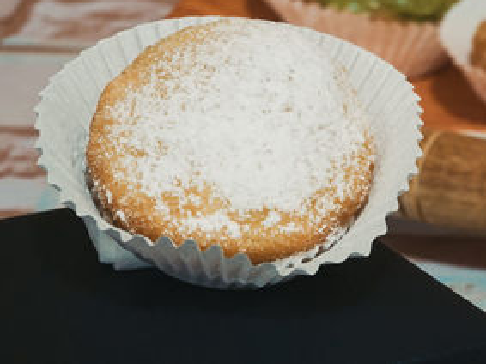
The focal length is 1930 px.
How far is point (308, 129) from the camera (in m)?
0.447
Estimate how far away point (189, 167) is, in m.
0.440
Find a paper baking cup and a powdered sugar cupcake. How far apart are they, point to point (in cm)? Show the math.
Paper baking cup: pixel (212, 261), depth ≈ 43.9 cm
Powdered sugar cupcake: pixel (227, 150), depth ≈ 44.1 cm
Difference in the image plane ≈ 2.6 cm
Depth difference = 44.1 − 43.9 = 0.2 cm
Total distance = √(difference in the image plane² + depth difference²) = √(2.6² + 0.2²) = 2.6 cm
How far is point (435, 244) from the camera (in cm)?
60.0
